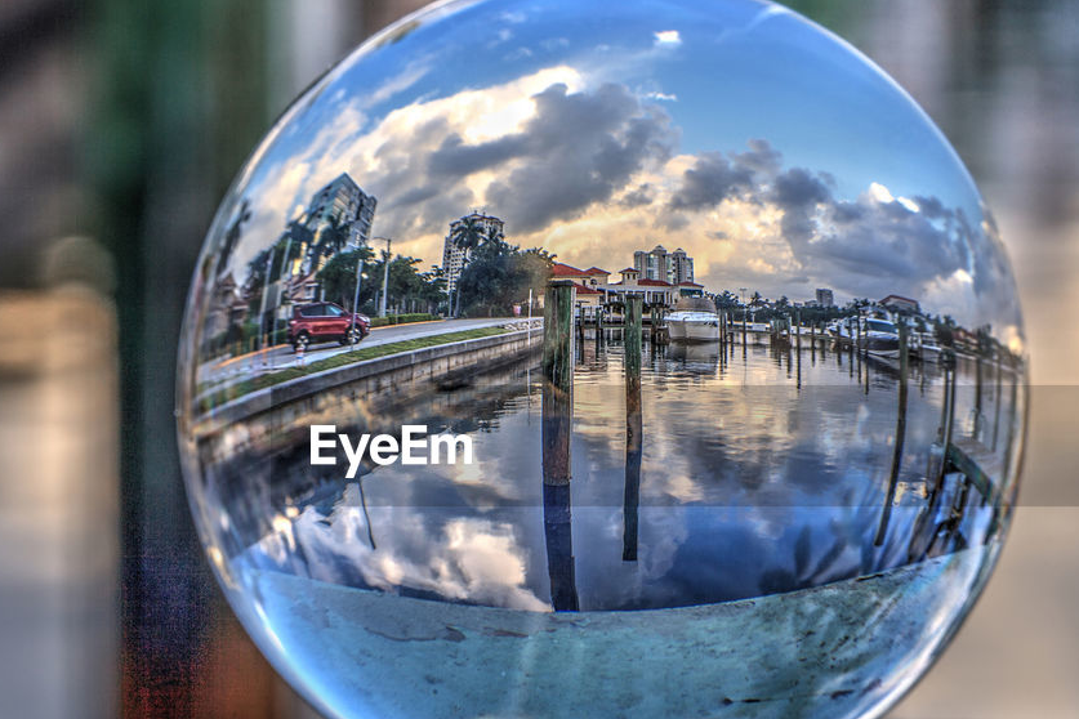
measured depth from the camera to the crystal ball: 22cm
